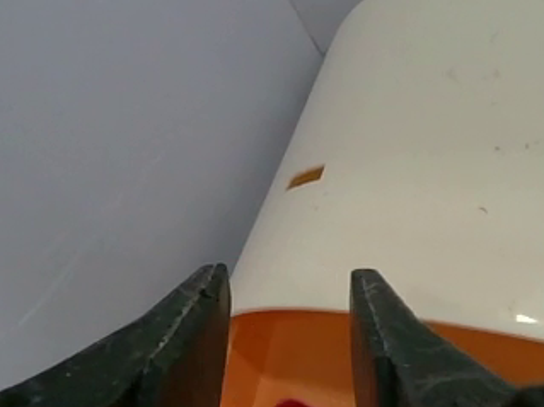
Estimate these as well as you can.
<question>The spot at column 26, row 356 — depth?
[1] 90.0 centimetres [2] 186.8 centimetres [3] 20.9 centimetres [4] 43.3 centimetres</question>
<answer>[4] 43.3 centimetres</answer>
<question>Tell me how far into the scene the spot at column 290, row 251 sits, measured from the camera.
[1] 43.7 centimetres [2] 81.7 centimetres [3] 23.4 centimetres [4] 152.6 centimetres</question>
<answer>[3] 23.4 centimetres</answer>
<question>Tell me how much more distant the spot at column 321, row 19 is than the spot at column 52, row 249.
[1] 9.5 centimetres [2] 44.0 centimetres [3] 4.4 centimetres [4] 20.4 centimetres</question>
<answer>[4] 20.4 centimetres</answer>
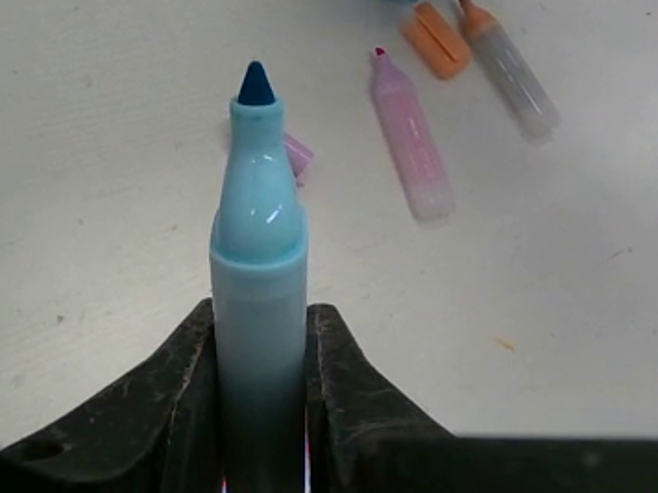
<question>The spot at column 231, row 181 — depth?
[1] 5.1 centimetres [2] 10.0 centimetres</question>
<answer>[2] 10.0 centimetres</answer>
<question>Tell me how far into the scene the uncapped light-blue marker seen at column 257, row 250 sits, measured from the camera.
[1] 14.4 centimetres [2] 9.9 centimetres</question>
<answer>[2] 9.9 centimetres</answer>
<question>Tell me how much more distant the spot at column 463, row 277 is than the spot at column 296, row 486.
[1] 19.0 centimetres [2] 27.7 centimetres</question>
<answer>[2] 27.7 centimetres</answer>
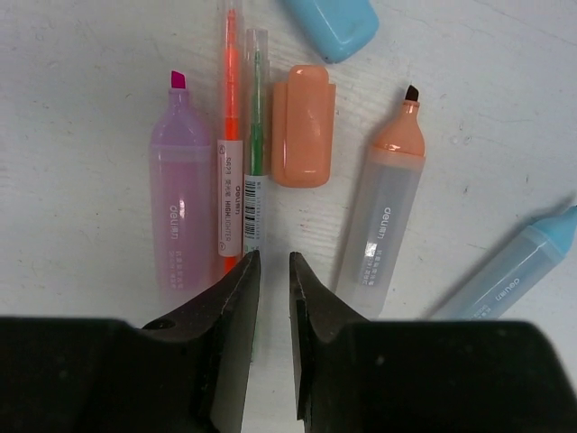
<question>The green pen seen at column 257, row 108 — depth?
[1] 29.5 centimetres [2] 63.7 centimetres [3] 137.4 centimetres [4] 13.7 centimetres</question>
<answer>[4] 13.7 centimetres</answer>
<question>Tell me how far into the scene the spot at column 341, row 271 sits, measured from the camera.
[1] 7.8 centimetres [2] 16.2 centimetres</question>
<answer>[2] 16.2 centimetres</answer>
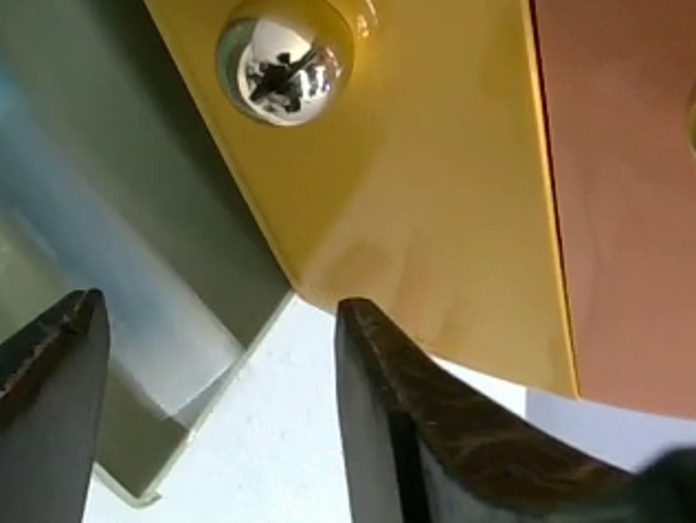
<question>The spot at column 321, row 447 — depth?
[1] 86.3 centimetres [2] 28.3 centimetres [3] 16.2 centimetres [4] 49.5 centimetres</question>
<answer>[4] 49.5 centimetres</answer>
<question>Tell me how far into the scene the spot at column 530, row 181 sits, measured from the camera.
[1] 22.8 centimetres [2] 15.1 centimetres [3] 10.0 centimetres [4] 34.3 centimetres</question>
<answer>[2] 15.1 centimetres</answer>
